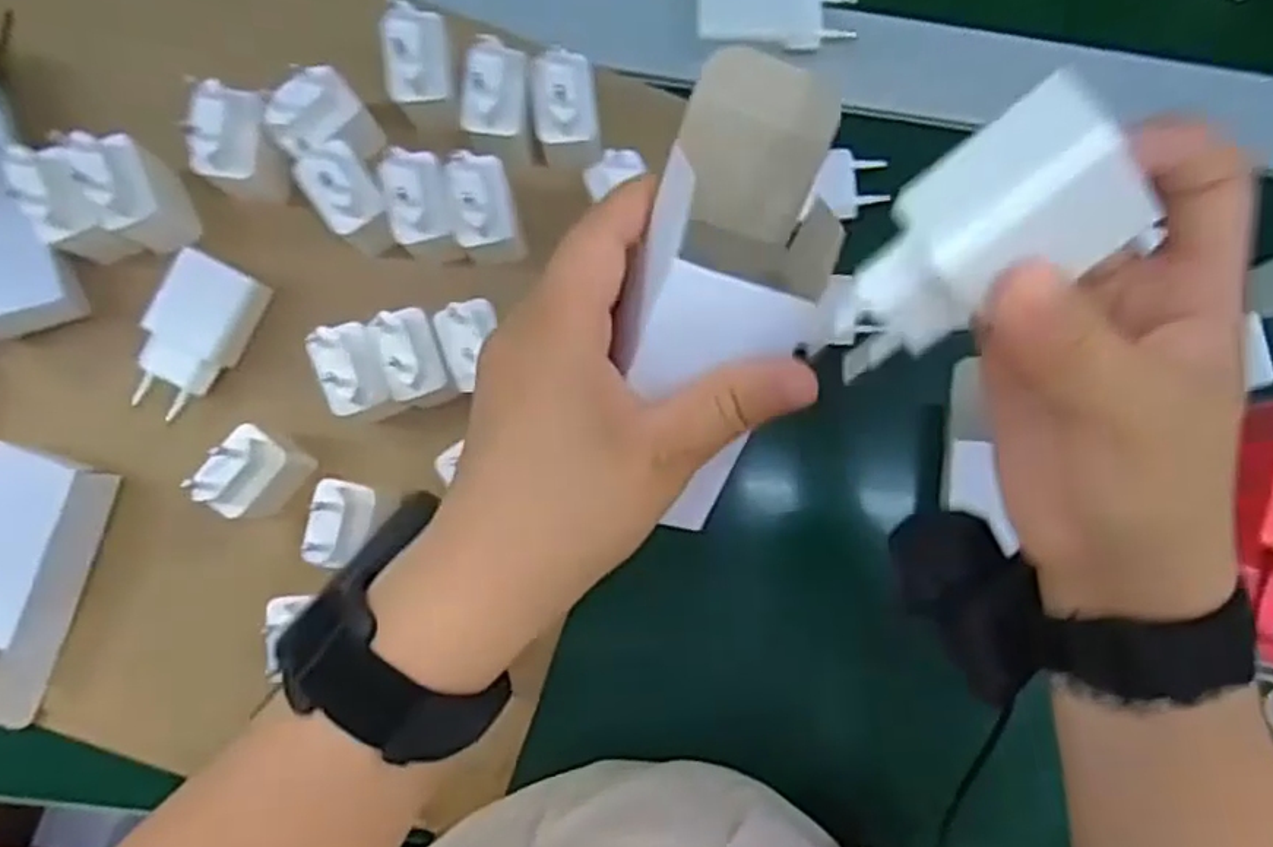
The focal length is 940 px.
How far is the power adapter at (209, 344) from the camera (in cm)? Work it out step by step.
Edge pixels: (243, 272), (166, 419)
True span ≈ 8.0 cm
Apparent span = sqrt((243 - 166)^2 + (419 - 272)^2) = 166 px
Distance from the camera = focal length * true span / apparent span = 940 * 8.0 / 166 = 45.3 cm
